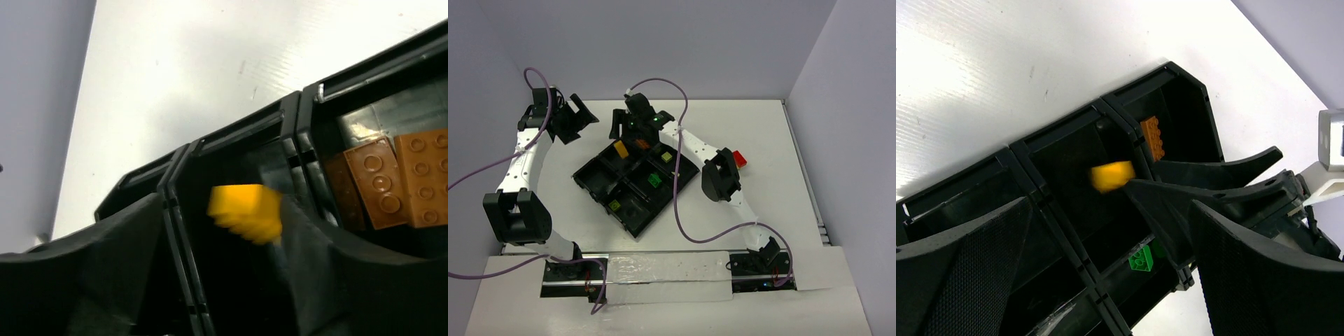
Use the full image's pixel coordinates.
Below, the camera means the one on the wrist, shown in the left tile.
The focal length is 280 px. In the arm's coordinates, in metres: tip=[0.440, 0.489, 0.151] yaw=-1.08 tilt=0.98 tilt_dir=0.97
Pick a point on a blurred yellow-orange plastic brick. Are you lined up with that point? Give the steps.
Blurred yellow-orange plastic brick: at (245, 210)
Spot straight below the gripper: (299, 181)
Error right in the image ≈ -0.026 m
Error up in the image ≈ -0.021 m
Image right, in the arm's axes = (cos(yaw), sin(yaw)) = (cos(-1.08), sin(-1.08)) = (0.471, -0.882)
Image up, in the arm's axes = (-sin(yaw), cos(yaw)) = (0.882, 0.471)
Move = error right * image right + error up * image up = -0.026 * (0.471, -0.882) + (-0.021) * (0.882, 0.471) = (-0.031, 0.013) m
Target = tip + move = (0.440, 0.489) + (-0.031, 0.013) = (0.409, 0.502) m
Length of the move = sqrt((-0.031)^2 + 0.013^2) = 0.034 m
Lined up (within 0.02 m)? 0.034 >= 0.02, so no
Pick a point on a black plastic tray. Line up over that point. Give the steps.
Black plastic tray: at (238, 129)
Spot straight below the gripper: (299, 181)
Error right in the image ≈ -0.042 m
Error up in the image ≈ 0.046 m
Image right, in the arm's axes = (cos(yaw), sin(yaw)) = (cos(-1.08), sin(-1.08)) = (0.471, -0.882)
Image up, in the arm's axes = (-sin(yaw), cos(yaw)) = (0.882, 0.471)
Move = error right * image right + error up * image up = -0.042 * (0.471, -0.882) + 0.046 * (0.882, 0.471) = (0.021, 0.059) m
Target = tip + move = (0.440, 0.489) + (0.021, 0.059) = (0.461, 0.548) m
Length of the move = sqrt(0.021^2 + 0.059^2) = 0.063 m
Lined up before moving (within 0.02 m)? 0.063 >= 0.02, so no
